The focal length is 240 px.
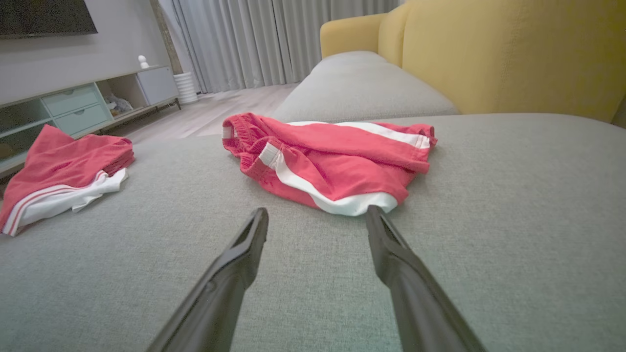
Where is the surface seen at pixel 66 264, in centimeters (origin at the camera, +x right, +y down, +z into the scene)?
(-25.4, 7.1, 23.8)

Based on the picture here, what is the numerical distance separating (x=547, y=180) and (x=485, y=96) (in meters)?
0.443

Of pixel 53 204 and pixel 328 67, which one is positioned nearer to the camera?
pixel 53 204

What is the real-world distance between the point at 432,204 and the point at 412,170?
4.0cm

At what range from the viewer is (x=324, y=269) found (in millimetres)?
191

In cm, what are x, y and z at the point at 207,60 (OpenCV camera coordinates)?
(-162.4, -207.6, 364.8)

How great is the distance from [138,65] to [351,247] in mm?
3587

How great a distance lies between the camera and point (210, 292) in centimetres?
6.6

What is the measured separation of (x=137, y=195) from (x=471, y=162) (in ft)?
1.376

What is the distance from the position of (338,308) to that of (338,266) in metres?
0.032

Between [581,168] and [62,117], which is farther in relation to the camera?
[62,117]

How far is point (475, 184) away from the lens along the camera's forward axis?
0.243 meters

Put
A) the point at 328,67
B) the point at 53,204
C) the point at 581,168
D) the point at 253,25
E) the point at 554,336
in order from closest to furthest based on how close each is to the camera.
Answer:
the point at 554,336 < the point at 581,168 < the point at 53,204 < the point at 328,67 < the point at 253,25

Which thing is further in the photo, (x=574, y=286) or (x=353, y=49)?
(x=353, y=49)

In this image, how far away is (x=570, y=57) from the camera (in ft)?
1.513

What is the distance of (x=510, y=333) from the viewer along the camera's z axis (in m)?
0.140

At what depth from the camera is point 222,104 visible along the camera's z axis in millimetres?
2915

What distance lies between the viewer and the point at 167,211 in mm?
276

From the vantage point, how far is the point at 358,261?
0.191 meters

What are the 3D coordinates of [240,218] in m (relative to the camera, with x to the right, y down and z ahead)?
(-0.075, 0.023, 0.248)

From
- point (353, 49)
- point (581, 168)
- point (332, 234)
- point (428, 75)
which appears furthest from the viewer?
point (353, 49)

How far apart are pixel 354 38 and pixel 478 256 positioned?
289.1cm

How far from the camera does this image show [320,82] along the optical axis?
0.992 m
